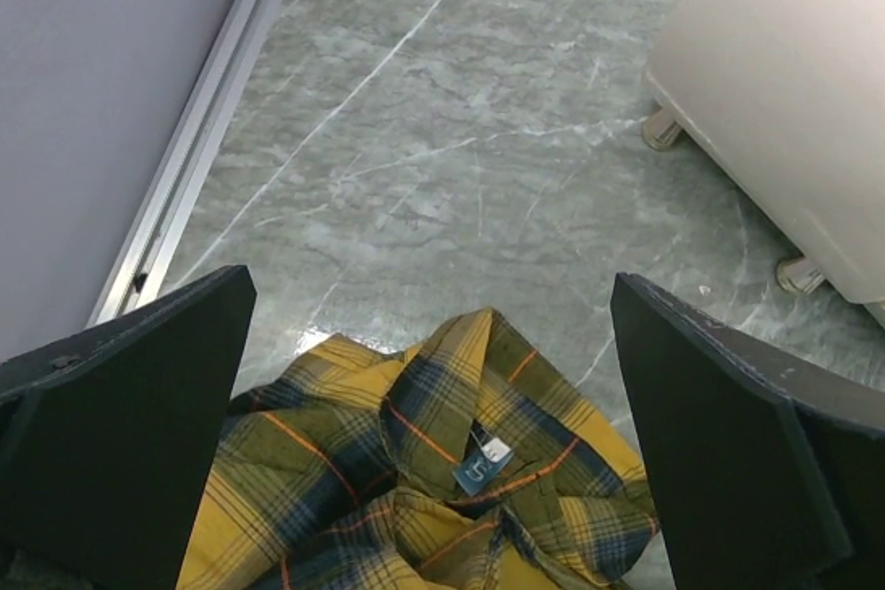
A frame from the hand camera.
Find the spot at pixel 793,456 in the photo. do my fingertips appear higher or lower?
The fingertips are higher in the photo.
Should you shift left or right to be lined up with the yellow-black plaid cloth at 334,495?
Left for the yellow-black plaid cloth at 334,495.
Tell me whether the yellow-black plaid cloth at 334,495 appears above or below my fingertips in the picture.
In the picture, the yellow-black plaid cloth at 334,495 is below the fingertips.
